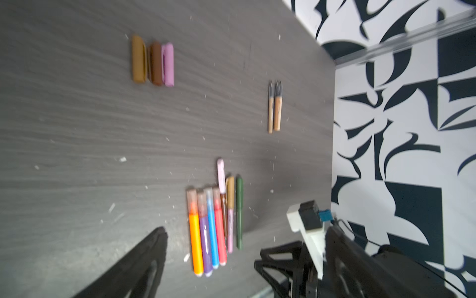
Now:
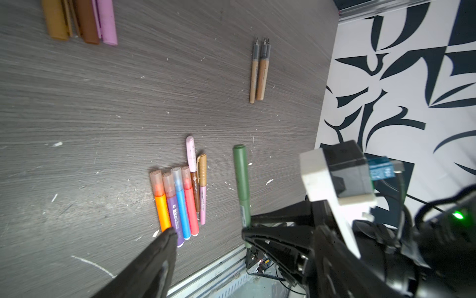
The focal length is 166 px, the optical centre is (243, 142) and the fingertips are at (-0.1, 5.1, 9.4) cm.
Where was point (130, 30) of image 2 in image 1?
[181, 76]
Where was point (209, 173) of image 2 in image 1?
[236, 197]
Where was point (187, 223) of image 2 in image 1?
[216, 248]
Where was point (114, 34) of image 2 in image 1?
[172, 78]
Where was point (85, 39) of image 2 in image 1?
[154, 81]
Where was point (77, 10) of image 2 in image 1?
[152, 62]
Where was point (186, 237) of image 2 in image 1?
[214, 264]
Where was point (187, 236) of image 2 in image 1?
[216, 264]
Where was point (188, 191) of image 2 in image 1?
[217, 212]
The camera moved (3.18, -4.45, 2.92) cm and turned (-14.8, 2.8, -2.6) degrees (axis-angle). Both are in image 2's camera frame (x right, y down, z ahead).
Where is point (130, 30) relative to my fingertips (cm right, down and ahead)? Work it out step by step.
Match in image 1: (181, 76)
Lens distortion: small
Corrected for the turn = (181, 76) rotated by (14.8, -2.8, 2.6) degrees = (165, 13)
Disparity in x = 165 - 130 = 35 px
Pixels from centre = 165 - 243 = -78 px
Depth = (focal length * move right - pixels from centre * move ahead) / disparity = (166 * 3.18 - (-78) * 2.92) / 35 = (527.88 - (-227.76)) / 35 = 755.64 / 35 = 21.6 cm
Right of the camera: about -14.9 cm
Down from the camera: about -13.6 cm
Offset = (right, down, depth) - fingertips = (-14.9, -13.6, 21.6) - (-0.1, 5.1, 9.4) = (-14.8, -18.7, 12.2) cm
Would the fingertips close on that exact spot? no
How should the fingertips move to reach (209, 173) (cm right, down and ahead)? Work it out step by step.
Match in image 1: (236, 197)
Lens distortion: small, but non-square pixels can throw off triangulation
Depth: about 33.3 cm
Right of the camera: about -6.9 cm
Down from the camera: about 5.8 cm
Offset = (right, down, depth) - fingertips = (-6.9, 5.8, 33.3) - (-0.1, 5.1, 9.4) = (-6.8, 0.7, 23.9) cm
Would the fingertips close on that exact spot? no
